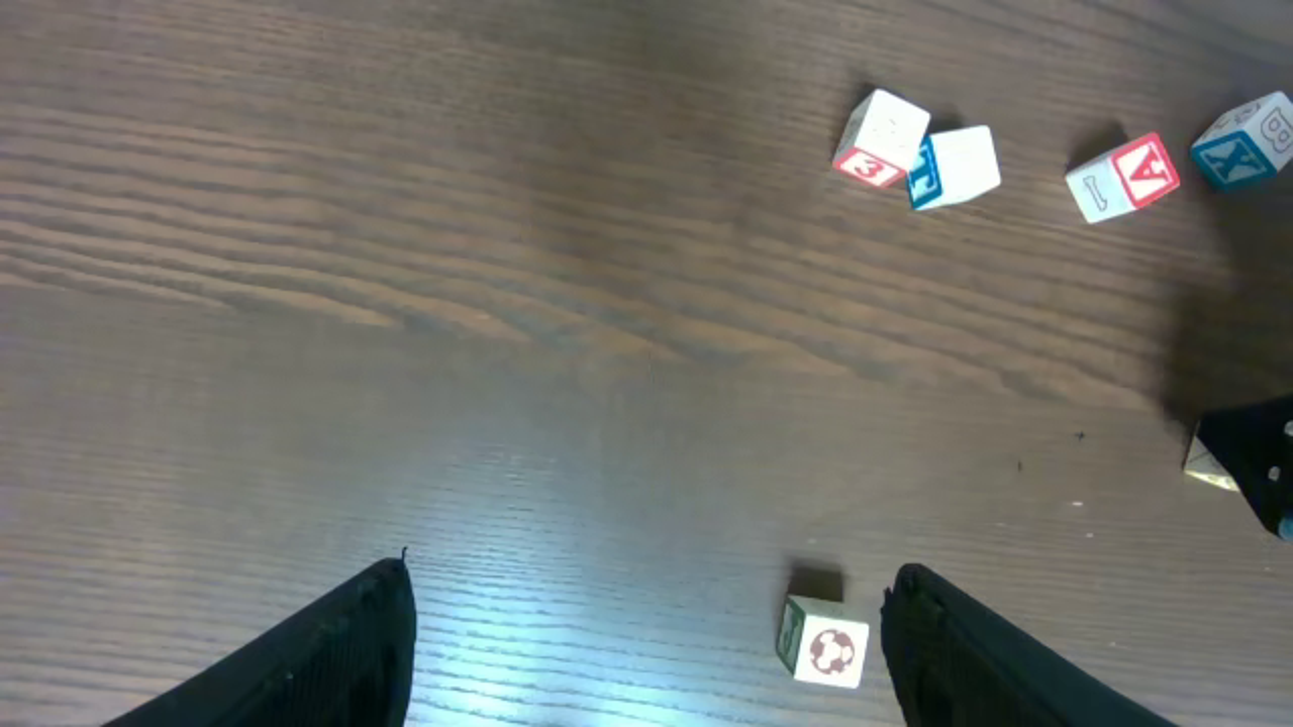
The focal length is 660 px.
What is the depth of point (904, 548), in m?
0.33
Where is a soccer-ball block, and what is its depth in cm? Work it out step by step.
Pixel: (823, 635)
Edge pixels: (781, 635), (864, 650)
Span in the image = √((864 − 781)² + (650 − 635)²) = 84 px
True span ≈ 3.7 cm
Depth = focal length × true span / span in the image = 660 × 3.7 / 84 = 29.1 cm
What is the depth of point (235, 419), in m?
0.29
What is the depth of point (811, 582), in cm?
32.2
